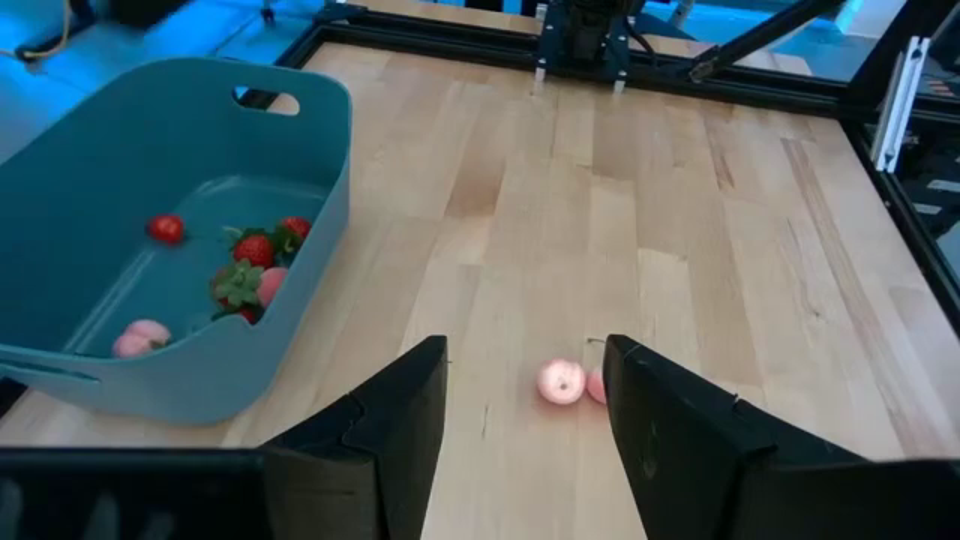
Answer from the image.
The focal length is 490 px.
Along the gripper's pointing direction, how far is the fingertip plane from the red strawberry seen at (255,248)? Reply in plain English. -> Around 27.4 cm to go.
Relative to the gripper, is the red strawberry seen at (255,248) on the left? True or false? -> True.
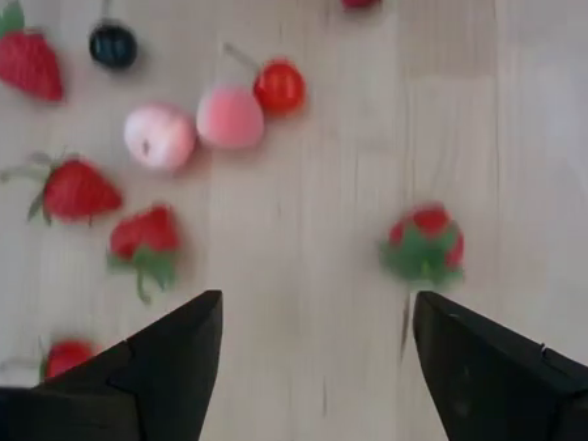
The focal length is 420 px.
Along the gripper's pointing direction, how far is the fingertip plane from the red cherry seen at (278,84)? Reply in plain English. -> Around 11.5 cm to go.
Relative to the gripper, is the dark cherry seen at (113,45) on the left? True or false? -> True.
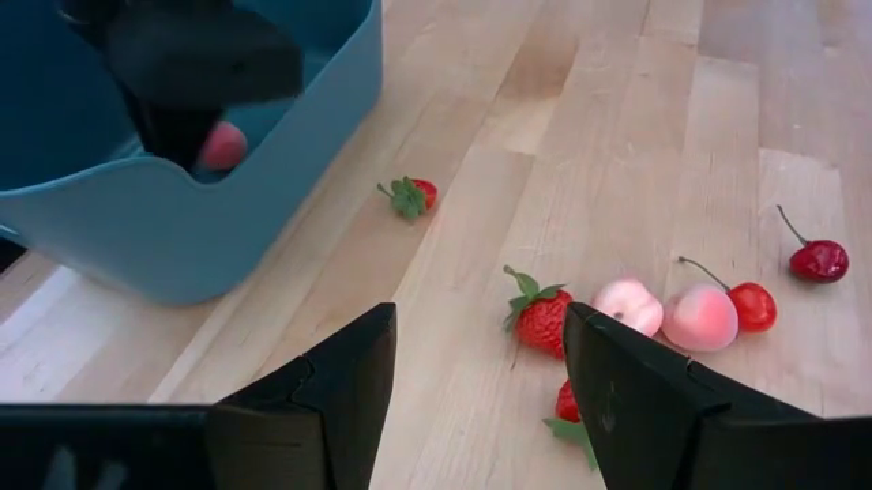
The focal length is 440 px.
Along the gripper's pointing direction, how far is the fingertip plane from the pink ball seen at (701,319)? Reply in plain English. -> Around 8.4 cm to go.
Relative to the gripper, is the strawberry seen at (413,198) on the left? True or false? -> True.
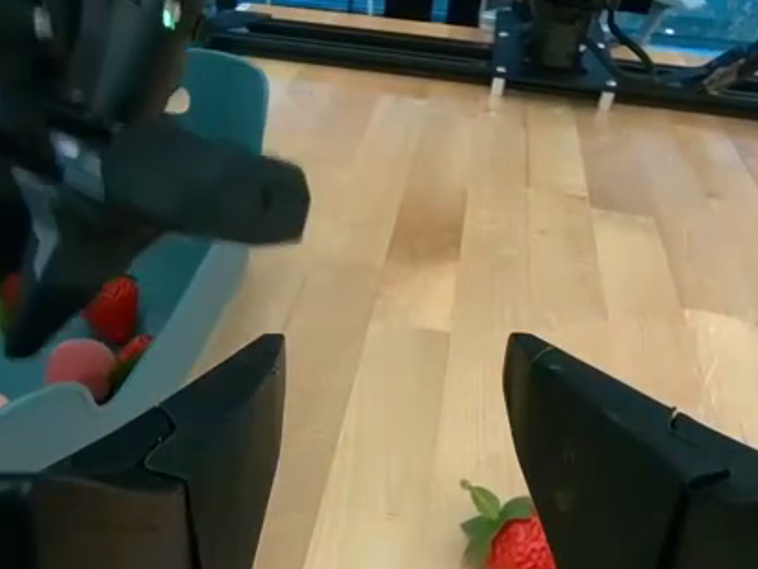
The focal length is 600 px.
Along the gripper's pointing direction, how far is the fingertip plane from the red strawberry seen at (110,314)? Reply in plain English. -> Around 19.6 cm to go.
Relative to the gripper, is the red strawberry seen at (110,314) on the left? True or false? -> True.
